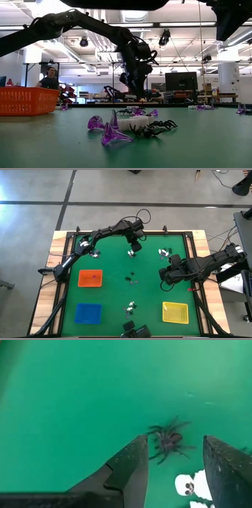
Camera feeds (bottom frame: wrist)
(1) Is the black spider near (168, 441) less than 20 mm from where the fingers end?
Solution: No.
